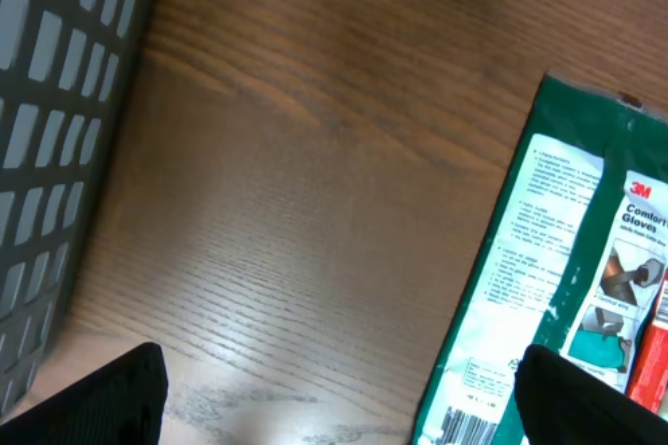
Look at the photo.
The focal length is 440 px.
<question>tcp to the packet near (659, 350) along the approach axis, how far
A. 160 millimeters
B. 75 millimeters</question>
<answer>A. 160 millimeters</answer>
<question>How much approach distance remains between the fingertips and the green pack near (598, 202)?
A. 194 millimeters
B. 119 millimeters</question>
<answer>A. 194 millimeters</answer>
<question>Left/right offset of the green pack with respect to the end effector?
A. left: 174 millimeters
B. right: 174 millimeters</question>
<answer>B. right: 174 millimeters</answer>
<question>Robot self-check: advance 65 millimeters in gripper direction; still short of the grey basket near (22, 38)?
A. No
B. Yes</question>
<answer>B. Yes</answer>
<question>Does the grey basket lie left or right of the jaws?
A. right
B. left</question>
<answer>B. left</answer>
<question>Which way, up or down in the wrist camera picture, should the jaws move so they point straight at the grey basket?
A. down
B. up</question>
<answer>B. up</answer>
<question>What's the horizontal offset of the packet near (659, 350) from the tool tip in this view?
A. left: 225 millimeters
B. right: 225 millimeters</question>
<answer>B. right: 225 millimeters</answer>
